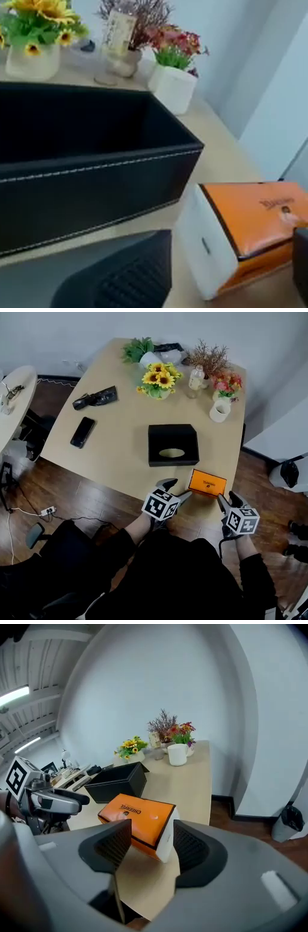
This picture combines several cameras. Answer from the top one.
The vector from the orange box at (254, 226) to the spot at (89, 25) has a length of 0.93 m.
Looking through the camera, the spot at (245, 268) is about 0.13 m away.
Out of the orange box at (254, 226) and the spot at (89, 25), the one further from the camera is the spot at (89, 25).
The depth of the spot at (76, 148) is 0.27 m.
